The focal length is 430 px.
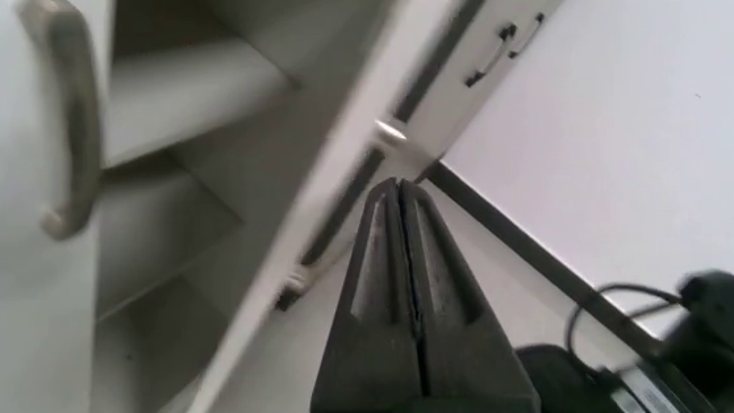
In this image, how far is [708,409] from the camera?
0.198 m

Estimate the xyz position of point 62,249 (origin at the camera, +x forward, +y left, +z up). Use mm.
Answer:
(192, 140, -20)

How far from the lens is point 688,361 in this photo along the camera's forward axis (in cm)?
20.6

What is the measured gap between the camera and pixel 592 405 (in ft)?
0.734

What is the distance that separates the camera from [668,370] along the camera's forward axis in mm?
210

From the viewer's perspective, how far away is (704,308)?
0.202m

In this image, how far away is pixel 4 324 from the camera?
0.187 meters

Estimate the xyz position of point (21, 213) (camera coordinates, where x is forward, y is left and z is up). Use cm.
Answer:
(16.4, 13.6, -0.3)

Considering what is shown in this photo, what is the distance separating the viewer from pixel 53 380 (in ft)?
0.784

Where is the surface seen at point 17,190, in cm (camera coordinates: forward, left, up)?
(15.8, 13.3, 0.6)

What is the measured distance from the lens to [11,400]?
218 millimetres

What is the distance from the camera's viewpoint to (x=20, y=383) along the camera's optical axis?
0.218 meters

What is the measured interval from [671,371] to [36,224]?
0.980 ft
